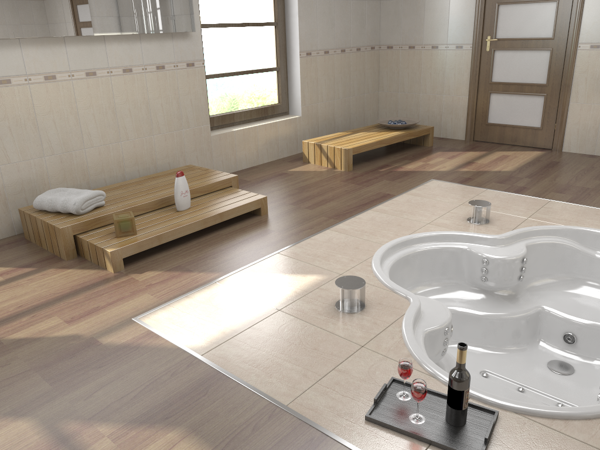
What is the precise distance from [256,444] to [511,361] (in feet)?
6.61

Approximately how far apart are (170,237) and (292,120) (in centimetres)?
269

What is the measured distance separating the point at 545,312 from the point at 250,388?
2147 mm

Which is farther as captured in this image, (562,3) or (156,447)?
(562,3)

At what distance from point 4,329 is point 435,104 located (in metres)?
5.18

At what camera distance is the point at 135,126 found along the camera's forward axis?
13.8 feet

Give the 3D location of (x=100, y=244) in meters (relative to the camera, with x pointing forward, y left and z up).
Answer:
(3.10, 1.19, -0.11)

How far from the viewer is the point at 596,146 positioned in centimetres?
520

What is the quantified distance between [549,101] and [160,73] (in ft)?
12.8

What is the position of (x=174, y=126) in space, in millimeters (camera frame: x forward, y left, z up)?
(4482, 1079, 852)

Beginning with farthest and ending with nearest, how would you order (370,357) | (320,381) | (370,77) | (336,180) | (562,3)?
(370,77), (562,3), (336,180), (370,357), (320,381)

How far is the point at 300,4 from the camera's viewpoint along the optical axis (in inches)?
209

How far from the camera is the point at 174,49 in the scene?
4319 mm

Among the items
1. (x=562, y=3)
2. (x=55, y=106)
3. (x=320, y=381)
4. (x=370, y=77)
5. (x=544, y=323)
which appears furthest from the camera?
(x=370, y=77)

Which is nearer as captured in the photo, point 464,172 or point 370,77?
point 464,172

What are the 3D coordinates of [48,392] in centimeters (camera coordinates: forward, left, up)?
(204, 99, -66)

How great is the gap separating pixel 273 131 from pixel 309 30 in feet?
3.75

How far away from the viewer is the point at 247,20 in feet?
16.6

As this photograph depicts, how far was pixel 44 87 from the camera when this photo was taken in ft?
11.8

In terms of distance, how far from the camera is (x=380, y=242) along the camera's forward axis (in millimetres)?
3323

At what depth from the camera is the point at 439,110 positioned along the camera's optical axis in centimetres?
621

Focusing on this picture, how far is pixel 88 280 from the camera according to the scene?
9.68ft

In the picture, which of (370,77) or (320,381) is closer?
(320,381)
